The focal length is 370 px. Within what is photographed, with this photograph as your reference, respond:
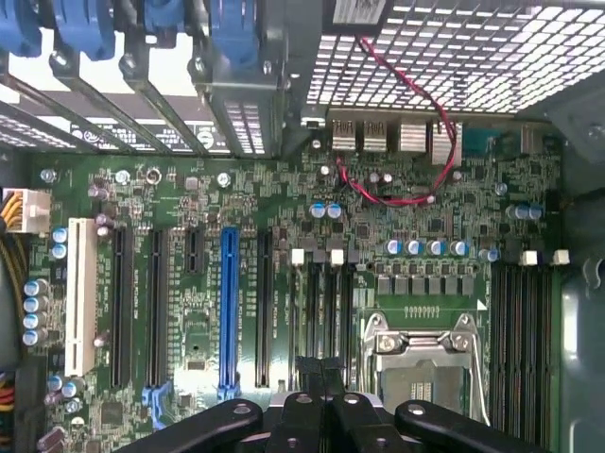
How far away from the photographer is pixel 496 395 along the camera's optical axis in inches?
9.08

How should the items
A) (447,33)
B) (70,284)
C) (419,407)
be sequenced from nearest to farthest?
(419,407) < (447,33) < (70,284)

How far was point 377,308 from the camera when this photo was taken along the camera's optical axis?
228 mm

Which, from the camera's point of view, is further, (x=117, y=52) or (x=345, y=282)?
(x=345, y=282)

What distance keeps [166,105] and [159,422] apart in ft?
0.557

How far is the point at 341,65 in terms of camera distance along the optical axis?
0.145 m

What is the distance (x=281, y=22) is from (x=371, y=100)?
83 mm

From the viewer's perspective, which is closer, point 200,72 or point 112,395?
point 200,72

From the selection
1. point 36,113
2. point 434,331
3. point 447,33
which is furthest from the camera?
point 434,331

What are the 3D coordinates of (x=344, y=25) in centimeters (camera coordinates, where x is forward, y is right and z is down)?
(9.4, 1.1, -5.3)

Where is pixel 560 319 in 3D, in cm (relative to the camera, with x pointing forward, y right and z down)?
(23.7, 16.7, 5.7)

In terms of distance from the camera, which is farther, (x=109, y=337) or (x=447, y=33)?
(x=109, y=337)

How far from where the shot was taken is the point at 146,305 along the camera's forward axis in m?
0.219

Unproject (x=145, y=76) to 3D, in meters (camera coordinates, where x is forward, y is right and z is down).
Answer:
(0.115, -0.049, -0.048)

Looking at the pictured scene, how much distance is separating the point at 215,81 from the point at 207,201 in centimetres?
11.6

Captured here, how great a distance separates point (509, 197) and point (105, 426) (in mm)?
284

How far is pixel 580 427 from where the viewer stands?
224 mm

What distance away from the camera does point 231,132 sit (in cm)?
16.8

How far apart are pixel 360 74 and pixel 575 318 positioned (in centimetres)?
20.6

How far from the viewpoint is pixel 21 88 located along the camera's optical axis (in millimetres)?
123

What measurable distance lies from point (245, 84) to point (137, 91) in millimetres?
39

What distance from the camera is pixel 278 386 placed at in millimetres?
223

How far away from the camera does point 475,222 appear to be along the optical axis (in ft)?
0.767
